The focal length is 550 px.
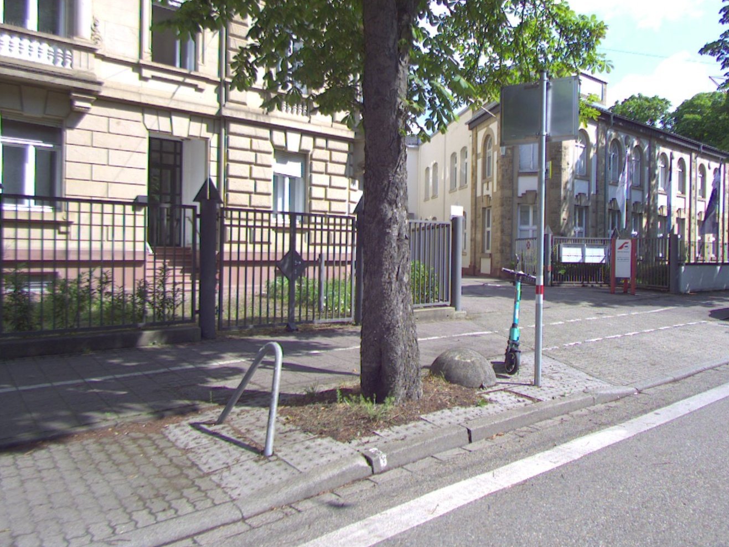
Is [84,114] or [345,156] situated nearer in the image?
[84,114]

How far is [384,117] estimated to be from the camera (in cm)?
477

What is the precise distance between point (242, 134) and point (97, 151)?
357cm

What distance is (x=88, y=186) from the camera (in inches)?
502

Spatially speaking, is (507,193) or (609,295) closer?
(609,295)

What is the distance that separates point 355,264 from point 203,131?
6.05 meters

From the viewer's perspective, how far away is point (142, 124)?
44.0ft

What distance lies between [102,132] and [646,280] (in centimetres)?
1829

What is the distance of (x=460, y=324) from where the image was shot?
34.6 feet

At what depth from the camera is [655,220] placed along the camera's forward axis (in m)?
29.4

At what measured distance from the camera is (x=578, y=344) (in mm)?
8956

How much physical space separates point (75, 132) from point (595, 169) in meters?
22.1

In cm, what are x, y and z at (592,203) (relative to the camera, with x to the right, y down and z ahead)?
(1090, -322, 2565)

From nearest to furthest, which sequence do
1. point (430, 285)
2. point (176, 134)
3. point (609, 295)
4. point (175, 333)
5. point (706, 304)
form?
point (175, 333) → point (430, 285) → point (176, 134) → point (706, 304) → point (609, 295)

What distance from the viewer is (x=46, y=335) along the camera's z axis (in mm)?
7293

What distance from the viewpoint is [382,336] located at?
8.93m

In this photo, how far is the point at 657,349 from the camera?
876cm

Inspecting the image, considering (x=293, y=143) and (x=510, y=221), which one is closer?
(x=293, y=143)

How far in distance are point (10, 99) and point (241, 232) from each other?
5.71 meters

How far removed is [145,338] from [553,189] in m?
20.4

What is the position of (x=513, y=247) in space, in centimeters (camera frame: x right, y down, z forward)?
(688, -117, 2492)

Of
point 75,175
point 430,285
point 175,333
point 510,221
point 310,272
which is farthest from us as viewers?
point 510,221

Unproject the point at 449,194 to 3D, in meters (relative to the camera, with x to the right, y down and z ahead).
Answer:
(5.24, -4.66, 33.24)
